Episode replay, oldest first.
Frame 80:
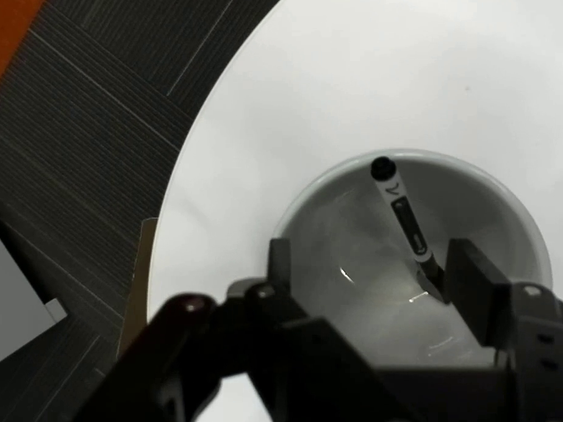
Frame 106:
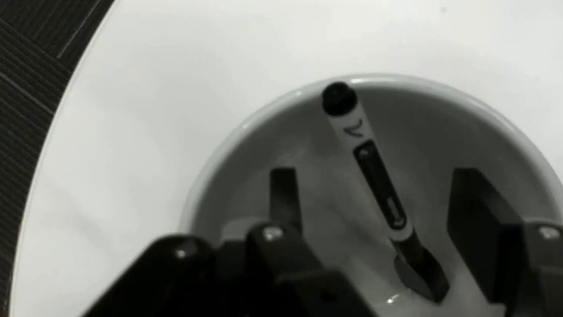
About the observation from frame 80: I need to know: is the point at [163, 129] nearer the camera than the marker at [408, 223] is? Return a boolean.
False

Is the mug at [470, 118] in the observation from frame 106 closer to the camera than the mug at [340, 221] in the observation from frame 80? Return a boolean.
True

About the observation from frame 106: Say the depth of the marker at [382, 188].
Around 18cm.

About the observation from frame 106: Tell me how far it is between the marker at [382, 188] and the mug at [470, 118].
Around 3cm.

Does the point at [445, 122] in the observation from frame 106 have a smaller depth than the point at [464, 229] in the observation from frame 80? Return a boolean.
True

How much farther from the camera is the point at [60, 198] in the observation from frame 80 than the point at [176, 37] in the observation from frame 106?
84cm.

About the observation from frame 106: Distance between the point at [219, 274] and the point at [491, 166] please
Around 10cm.

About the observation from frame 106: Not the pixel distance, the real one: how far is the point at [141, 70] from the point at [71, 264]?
Around 10cm.

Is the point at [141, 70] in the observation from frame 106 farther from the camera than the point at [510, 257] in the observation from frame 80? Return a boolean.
True

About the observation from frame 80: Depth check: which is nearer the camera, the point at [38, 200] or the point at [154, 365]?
The point at [154, 365].

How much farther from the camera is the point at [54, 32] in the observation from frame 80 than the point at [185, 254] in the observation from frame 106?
91cm.

